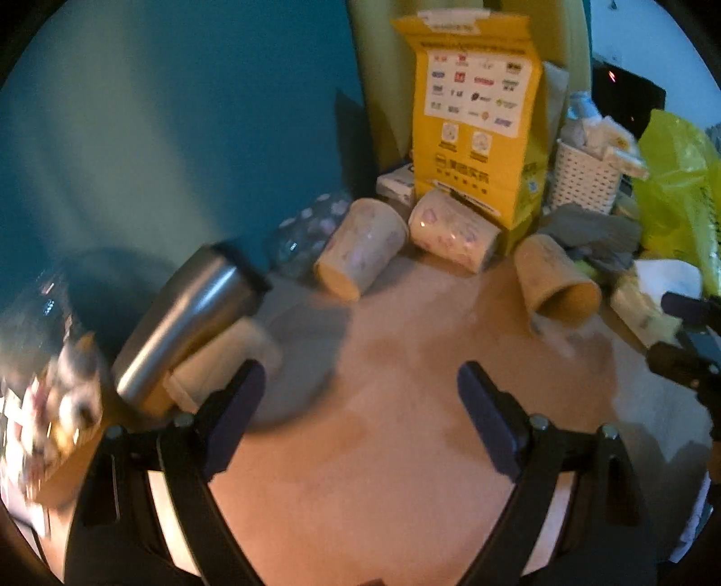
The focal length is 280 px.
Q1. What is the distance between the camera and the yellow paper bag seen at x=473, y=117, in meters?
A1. approximately 0.216 m

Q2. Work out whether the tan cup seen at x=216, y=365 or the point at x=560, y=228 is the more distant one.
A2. the point at x=560, y=228

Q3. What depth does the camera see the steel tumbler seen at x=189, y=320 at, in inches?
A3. approximately 7.5 in

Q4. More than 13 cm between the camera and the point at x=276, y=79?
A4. yes

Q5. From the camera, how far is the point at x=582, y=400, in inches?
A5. approximately 6.5 in

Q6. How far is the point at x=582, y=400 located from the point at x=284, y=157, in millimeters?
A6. approximately 373 mm

